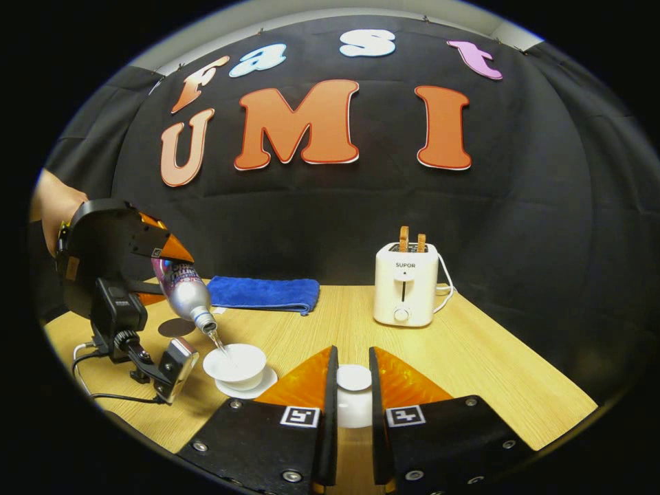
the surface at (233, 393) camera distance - 19.2 centimetres
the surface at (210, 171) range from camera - 63.6 centimetres
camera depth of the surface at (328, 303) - 57.2 centimetres
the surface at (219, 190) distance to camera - 65.1 centimetres
